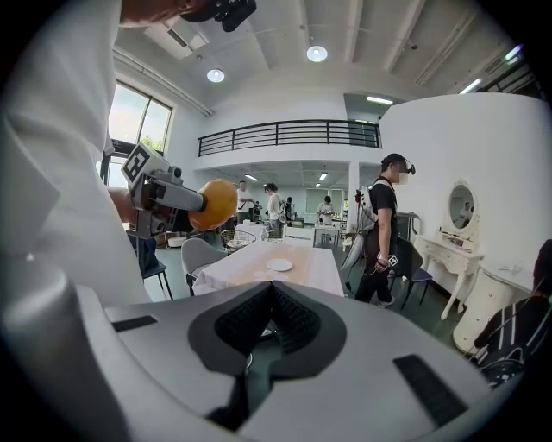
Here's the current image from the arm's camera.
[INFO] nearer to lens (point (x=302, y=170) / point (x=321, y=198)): point (x=302, y=170)
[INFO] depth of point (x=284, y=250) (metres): 1.02
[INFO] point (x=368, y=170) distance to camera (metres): 3.61
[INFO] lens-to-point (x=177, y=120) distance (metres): 3.18
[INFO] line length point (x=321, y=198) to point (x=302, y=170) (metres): 2.33
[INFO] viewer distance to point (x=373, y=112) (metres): 3.79
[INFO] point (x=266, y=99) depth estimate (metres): 3.55
